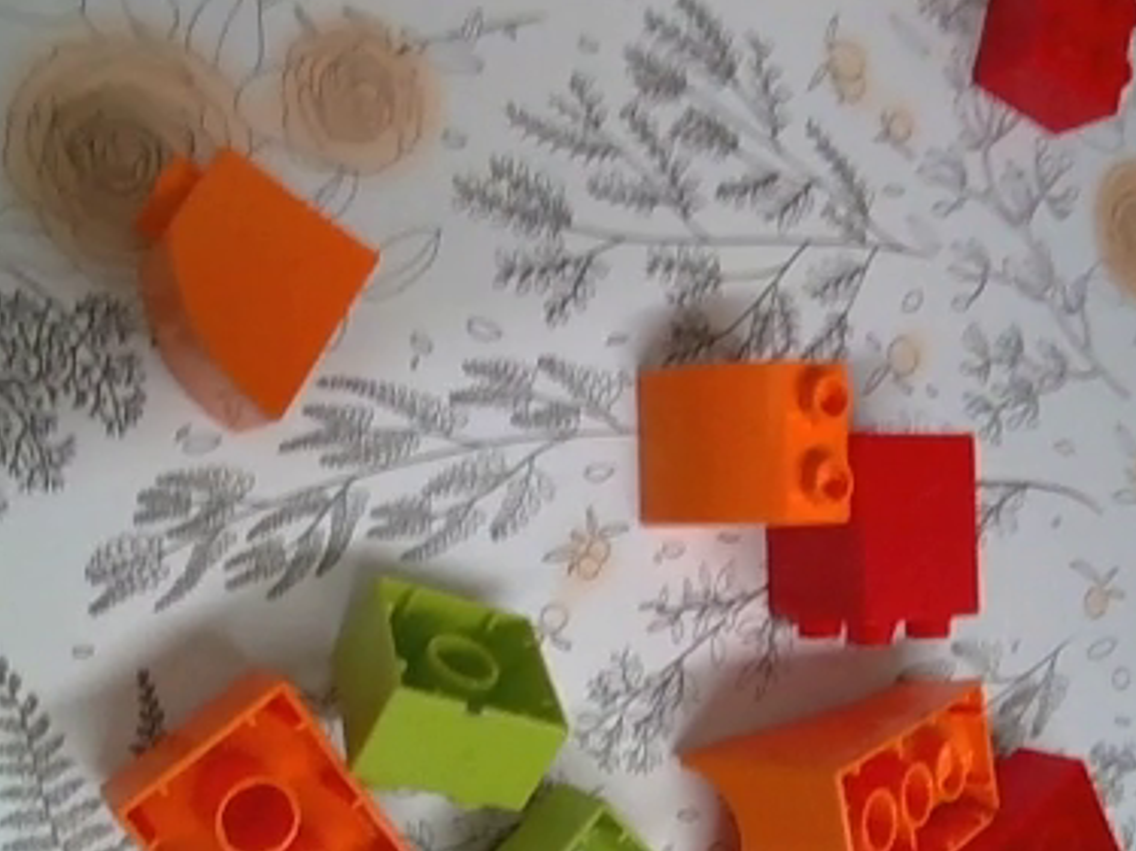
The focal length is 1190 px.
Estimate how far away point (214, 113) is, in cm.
20.5
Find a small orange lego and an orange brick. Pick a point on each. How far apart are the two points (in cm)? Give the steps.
Small orange lego: pixel (241, 794), depth ≈ 18.5 cm
Orange brick: pixel (253, 278), depth ≈ 17.7 cm
Difference across the image ≈ 8.0 cm
Depth difference = 18.5 - 17.7 = 0.8 cm
Straight-line distance = √(difference across the image² + depth difference²) = √(8.0² + 0.8²) = 8.0 cm
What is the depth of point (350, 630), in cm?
20.8
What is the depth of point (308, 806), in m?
0.19
